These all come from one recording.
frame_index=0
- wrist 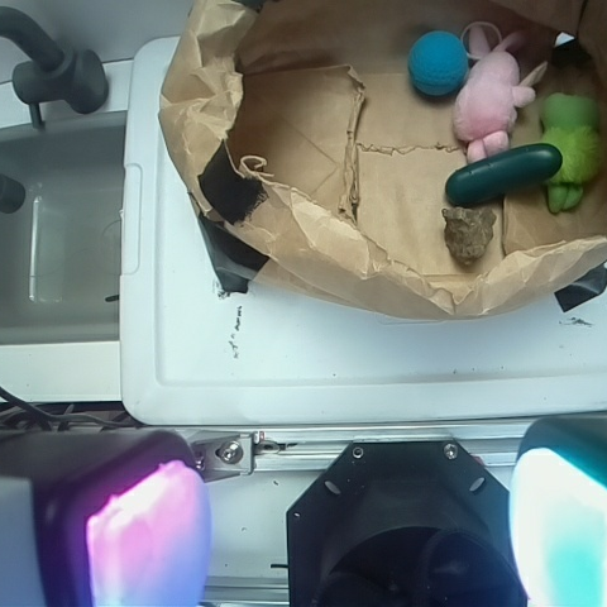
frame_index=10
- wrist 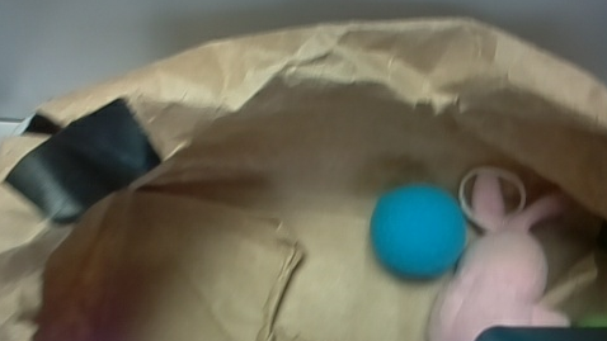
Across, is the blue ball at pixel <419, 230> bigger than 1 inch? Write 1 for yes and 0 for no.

1

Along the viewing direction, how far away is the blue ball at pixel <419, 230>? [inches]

Around 7 inches

